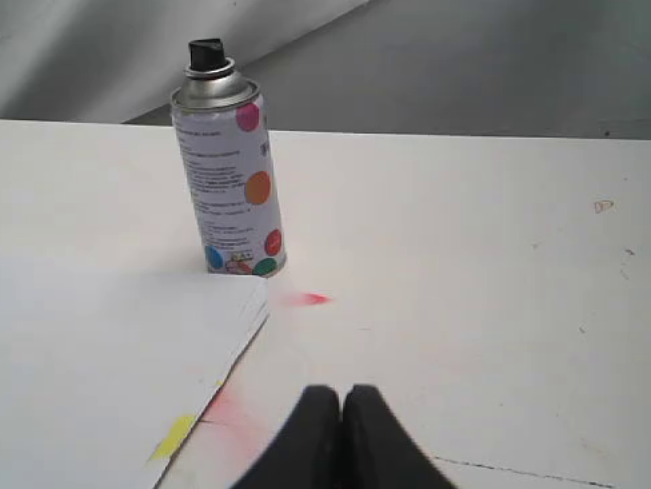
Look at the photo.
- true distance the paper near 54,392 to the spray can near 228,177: 17cm.
